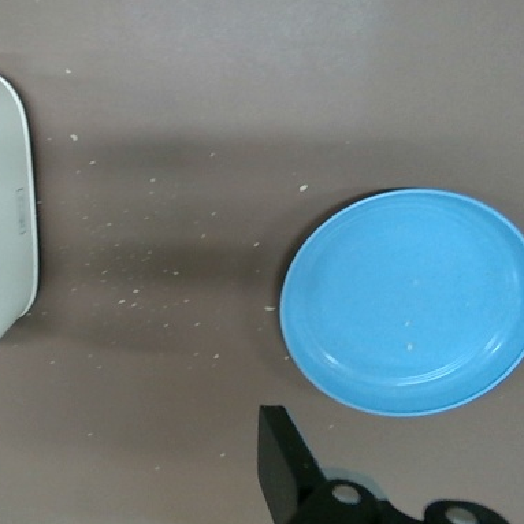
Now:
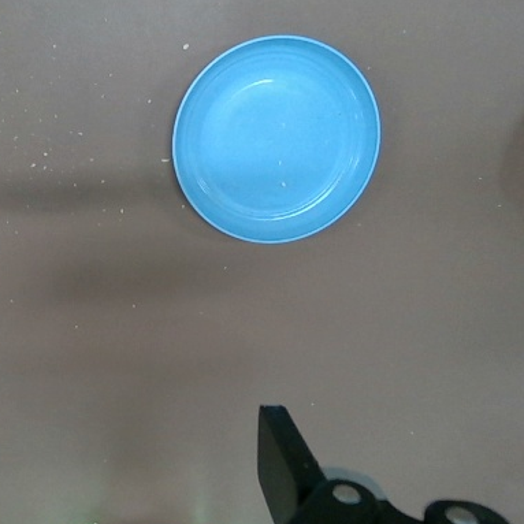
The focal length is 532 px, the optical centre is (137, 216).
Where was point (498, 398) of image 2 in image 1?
out of view
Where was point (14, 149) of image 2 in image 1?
[102, 283]
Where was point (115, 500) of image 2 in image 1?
out of view
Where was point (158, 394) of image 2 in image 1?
out of view
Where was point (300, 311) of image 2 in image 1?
[418, 483]
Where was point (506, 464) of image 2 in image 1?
out of view
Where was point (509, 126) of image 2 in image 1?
out of view
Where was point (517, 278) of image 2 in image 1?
out of view
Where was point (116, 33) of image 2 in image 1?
[224, 169]
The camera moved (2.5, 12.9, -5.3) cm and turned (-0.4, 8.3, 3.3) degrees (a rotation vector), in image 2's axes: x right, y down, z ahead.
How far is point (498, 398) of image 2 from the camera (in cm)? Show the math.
In image 1: out of view, so can't triangulate
Estimated depth ~ 60.6 cm
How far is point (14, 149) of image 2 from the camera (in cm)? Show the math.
In image 1: (102, 283)
Lens distortion: small
Without the rotation = (102, 283) rotated by (0.4, -8.3, -3.3) degrees = (27, 285)
Parallax in y = 285 - 149 = 136 px
Pixels from centre = 285 - 216 = 69 px
Depth = (focal length * move down - pixels from centre * move ahead) / parallax = (532 * 12.9 - 69 * (-5.3)) / 136 = (6862.8 - (-365.7)) / 136 = 7228.5 / 136 = 53.2 cm
